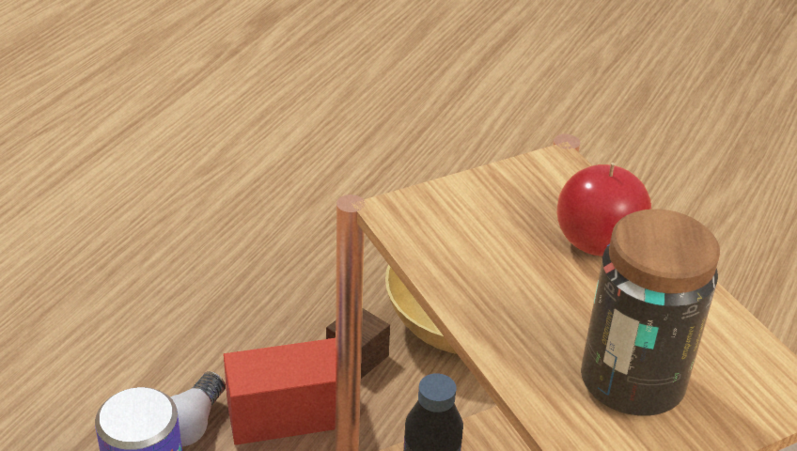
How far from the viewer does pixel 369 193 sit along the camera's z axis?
138.0cm

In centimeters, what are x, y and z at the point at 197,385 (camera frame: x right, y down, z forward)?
(-18.8, 15.0, 108.2)

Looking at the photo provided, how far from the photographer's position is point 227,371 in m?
1.056

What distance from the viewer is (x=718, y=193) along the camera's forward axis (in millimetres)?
1407

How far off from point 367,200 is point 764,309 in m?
0.576

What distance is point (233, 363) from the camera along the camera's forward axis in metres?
1.064

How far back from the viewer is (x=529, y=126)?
4.932 feet

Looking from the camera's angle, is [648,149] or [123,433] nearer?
[123,433]

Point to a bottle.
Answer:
[434, 417]

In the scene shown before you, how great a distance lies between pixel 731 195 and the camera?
1403 mm

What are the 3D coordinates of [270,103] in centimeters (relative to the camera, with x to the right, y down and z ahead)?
(-16.8, -16.0, 152.1)

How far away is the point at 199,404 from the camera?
105.9 cm

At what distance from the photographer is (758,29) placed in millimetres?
1726

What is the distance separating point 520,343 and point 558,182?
0.181 metres

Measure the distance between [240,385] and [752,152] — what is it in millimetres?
772

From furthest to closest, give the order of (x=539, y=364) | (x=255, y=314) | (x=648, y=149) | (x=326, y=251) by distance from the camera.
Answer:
(x=648, y=149) → (x=326, y=251) → (x=255, y=314) → (x=539, y=364)

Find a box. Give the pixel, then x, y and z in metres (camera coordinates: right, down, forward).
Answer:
(281,391), at (-0.105, 0.149, 1.043)

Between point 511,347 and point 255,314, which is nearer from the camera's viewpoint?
point 511,347

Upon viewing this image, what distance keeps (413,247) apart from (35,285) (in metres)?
0.572
